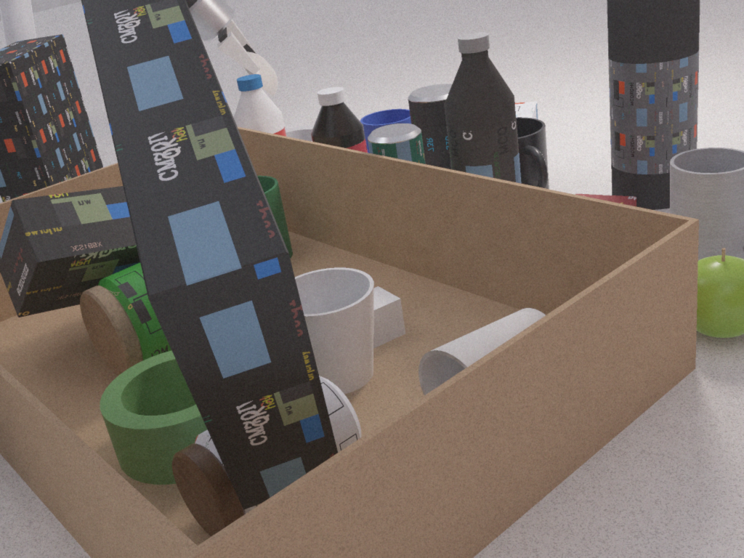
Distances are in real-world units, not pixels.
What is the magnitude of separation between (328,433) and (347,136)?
0.549 m

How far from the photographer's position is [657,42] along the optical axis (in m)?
0.809

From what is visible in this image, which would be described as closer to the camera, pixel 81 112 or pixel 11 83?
pixel 11 83

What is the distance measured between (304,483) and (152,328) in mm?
345

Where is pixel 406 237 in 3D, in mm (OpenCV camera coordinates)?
(34, -41, 813)

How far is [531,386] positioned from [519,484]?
0.206ft

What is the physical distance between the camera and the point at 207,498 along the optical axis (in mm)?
498

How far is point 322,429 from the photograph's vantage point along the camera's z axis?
44.5 centimetres

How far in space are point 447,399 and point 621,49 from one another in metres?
0.534

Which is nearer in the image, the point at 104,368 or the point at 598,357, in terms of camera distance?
the point at 598,357

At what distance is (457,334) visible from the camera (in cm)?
70.9

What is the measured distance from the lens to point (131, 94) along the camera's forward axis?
438 millimetres

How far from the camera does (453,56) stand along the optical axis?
1.719 metres

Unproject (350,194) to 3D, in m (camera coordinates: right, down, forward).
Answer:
(-0.022, -0.086, 0.855)

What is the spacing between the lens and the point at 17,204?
2.267 feet

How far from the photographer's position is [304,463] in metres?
0.462

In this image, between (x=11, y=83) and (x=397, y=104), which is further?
(x=397, y=104)

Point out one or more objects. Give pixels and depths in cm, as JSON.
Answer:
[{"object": "box", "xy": [210, 247], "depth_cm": 35.5}]
